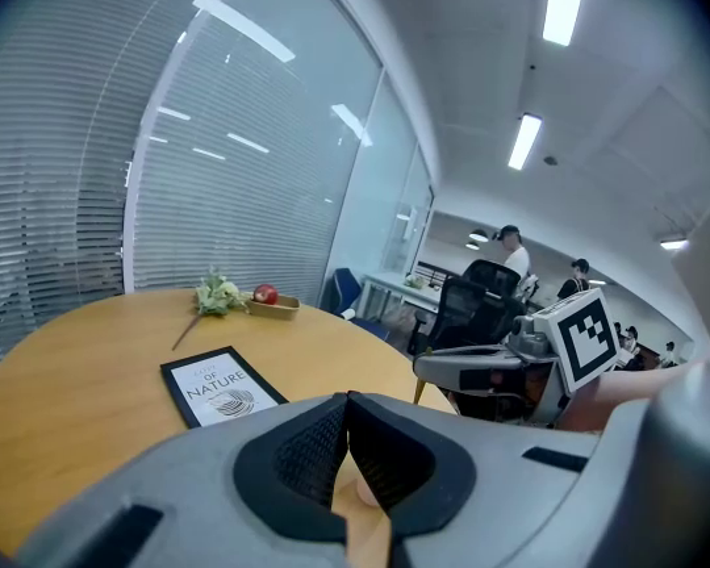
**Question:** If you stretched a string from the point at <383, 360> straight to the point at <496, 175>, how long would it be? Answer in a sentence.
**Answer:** The distance separating the point at <383, 360> and the point at <496, 175> is roughly 4.42 m.

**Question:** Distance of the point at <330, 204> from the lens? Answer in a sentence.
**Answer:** As far as I can tell, the point at <330, 204> is 1.17 m from the camera.

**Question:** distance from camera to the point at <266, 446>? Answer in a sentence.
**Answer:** In this image, the depth of the point at <266, 446> is roughly 0.05 m.

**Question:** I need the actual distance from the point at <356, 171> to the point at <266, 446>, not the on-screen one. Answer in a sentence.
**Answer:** Measured in 3D, the distance from the point at <356, 171> to the point at <266, 446> is 1.46 m.

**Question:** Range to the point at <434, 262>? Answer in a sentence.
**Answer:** The depth of the point at <434, 262> is 4.47 m.

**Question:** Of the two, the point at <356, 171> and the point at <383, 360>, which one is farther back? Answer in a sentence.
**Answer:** Measured from the camera, the farther of the point at <356, 171> and the point at <383, 360> is the point at <356, 171>.

